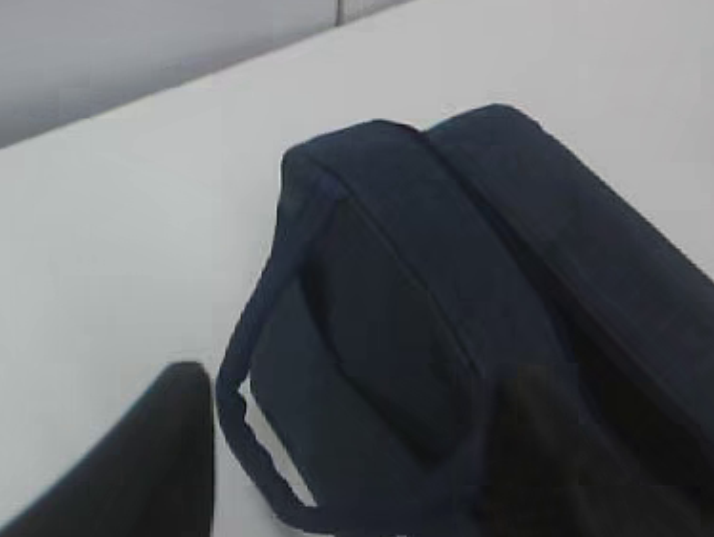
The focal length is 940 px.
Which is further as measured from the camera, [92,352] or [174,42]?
[174,42]

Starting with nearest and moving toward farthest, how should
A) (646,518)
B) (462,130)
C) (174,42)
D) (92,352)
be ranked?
(646,518) < (462,130) < (92,352) < (174,42)

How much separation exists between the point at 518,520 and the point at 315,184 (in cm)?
23.7

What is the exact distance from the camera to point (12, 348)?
1.472 ft

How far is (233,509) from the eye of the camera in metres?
0.412

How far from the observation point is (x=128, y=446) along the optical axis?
0.097 m

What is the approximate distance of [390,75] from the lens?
0.578 meters

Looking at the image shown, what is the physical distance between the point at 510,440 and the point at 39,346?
38.3 cm

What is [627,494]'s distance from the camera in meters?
0.089

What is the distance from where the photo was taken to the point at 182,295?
1.548 ft

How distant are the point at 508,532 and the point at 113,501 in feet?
0.151

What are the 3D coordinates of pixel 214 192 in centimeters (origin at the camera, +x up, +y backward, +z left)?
(4.2, -51.2, 7.8)

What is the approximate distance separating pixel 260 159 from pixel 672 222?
234 millimetres

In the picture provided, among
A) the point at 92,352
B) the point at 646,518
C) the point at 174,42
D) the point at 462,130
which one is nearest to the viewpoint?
the point at 646,518

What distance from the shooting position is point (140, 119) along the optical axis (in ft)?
1.762

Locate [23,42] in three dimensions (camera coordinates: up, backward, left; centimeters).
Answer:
(12.2, -50.0, 18.1)

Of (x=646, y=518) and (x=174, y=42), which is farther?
(x=174, y=42)

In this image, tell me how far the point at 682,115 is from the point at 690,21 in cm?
9.2

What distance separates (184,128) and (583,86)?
251 millimetres

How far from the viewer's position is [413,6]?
24.47 inches

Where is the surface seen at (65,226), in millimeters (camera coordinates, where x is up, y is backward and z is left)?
(22, -490, 153)

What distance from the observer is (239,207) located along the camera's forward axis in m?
0.506
